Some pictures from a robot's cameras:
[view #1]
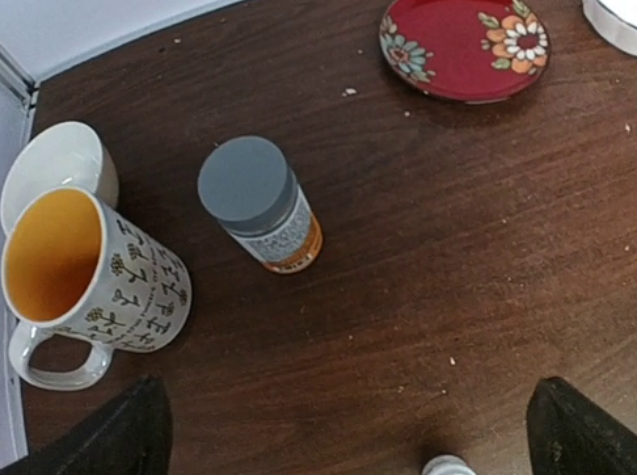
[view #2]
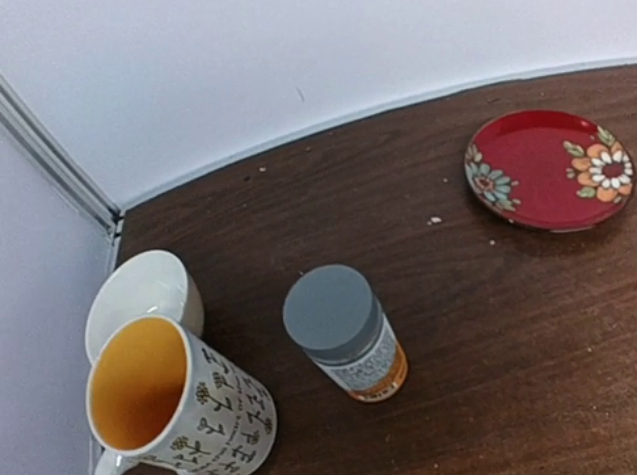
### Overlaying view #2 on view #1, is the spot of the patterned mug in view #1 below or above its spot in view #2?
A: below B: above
B: above

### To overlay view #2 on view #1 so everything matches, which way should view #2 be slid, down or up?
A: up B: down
A: up

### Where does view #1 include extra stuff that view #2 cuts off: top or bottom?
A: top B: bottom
B: bottom

